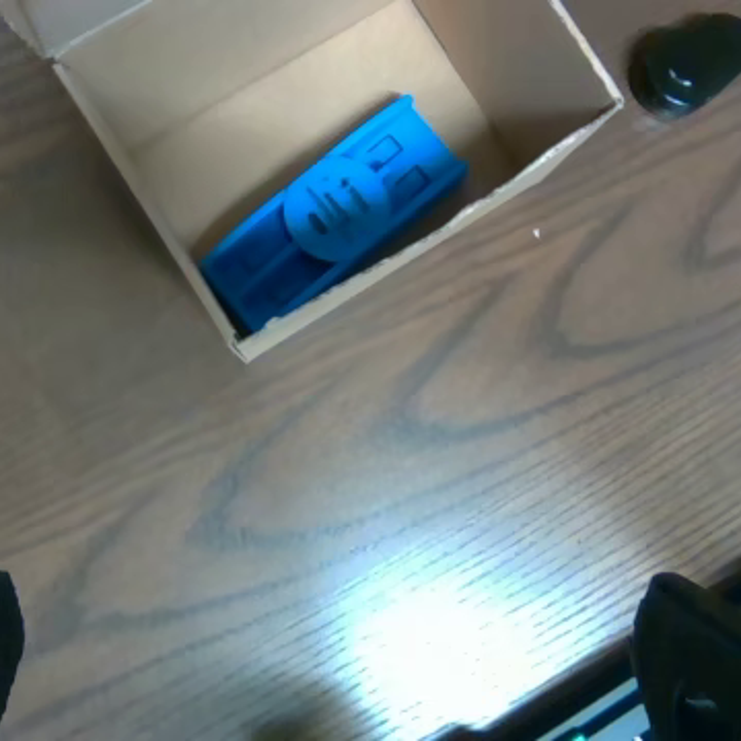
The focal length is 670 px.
> Figure out the distance from the fingertips to the box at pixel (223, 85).
a) 0.127 meters
b) 0.205 meters
c) 0.079 meters
d) 0.330 meters
d)
